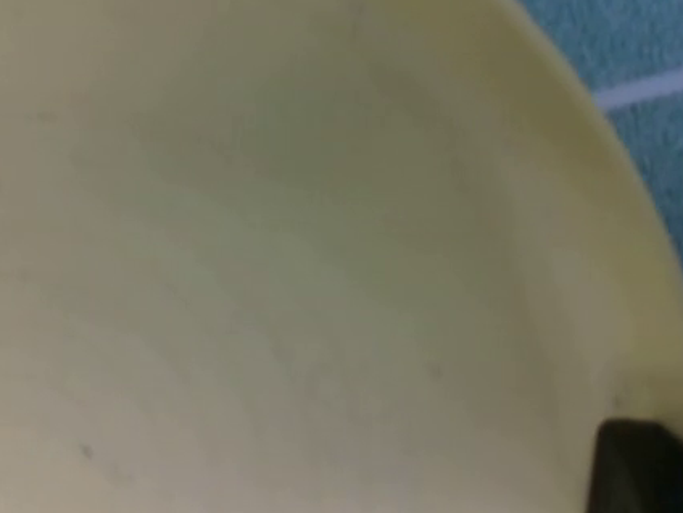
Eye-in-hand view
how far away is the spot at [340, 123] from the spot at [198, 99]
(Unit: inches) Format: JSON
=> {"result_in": 0.8}
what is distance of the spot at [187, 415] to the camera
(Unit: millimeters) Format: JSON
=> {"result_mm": 136}
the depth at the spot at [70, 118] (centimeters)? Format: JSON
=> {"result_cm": 13.4}
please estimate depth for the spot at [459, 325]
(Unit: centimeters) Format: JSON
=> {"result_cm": 13.1}
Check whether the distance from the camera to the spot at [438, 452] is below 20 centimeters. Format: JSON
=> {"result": true}
